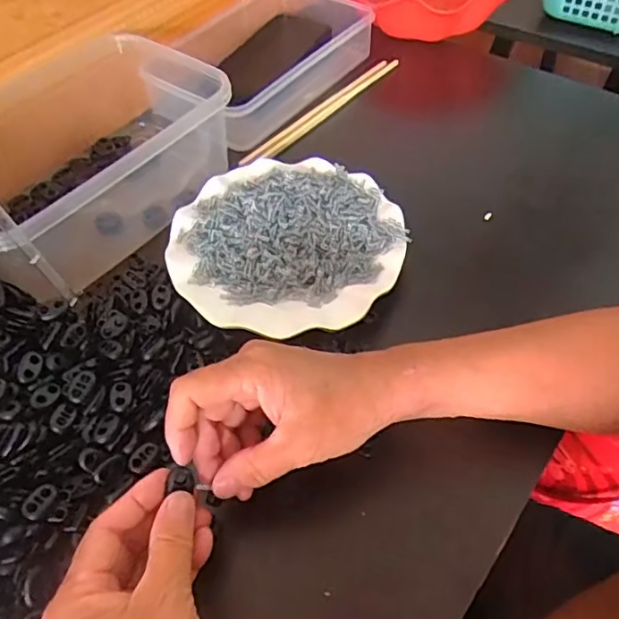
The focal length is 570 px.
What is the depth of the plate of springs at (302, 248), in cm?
45.7
